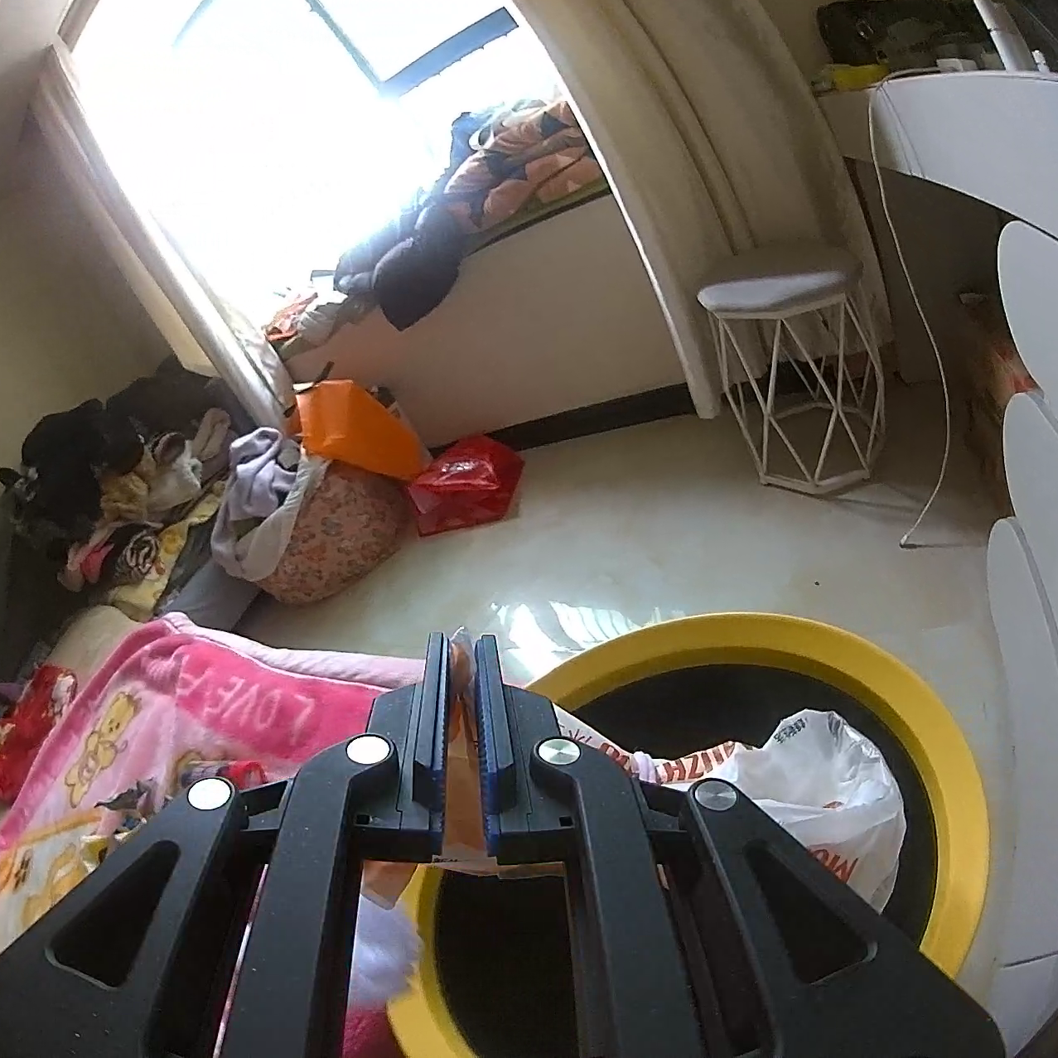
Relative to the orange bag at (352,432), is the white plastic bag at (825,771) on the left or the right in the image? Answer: Right
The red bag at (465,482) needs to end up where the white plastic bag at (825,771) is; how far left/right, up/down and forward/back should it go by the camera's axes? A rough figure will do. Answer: Right by 8 cm, down by 19 cm, back by 139 cm
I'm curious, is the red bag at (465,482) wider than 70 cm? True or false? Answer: False
